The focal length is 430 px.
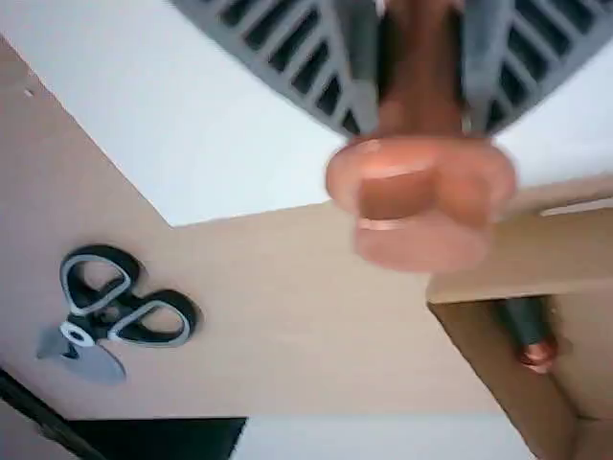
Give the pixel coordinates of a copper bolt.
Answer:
(421,192)

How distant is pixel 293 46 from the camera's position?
69 mm

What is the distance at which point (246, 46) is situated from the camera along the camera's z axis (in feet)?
0.220

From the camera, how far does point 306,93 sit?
7.4 cm

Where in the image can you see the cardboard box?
(517, 264)

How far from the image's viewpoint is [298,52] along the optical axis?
6.9 cm
